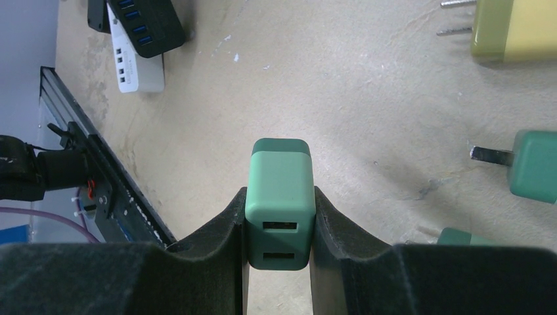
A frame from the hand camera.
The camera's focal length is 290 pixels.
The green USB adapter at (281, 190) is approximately 2.5 cm in width.
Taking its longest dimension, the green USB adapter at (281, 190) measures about 5.6 cm.
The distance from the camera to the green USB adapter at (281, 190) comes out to 10.8 cm.
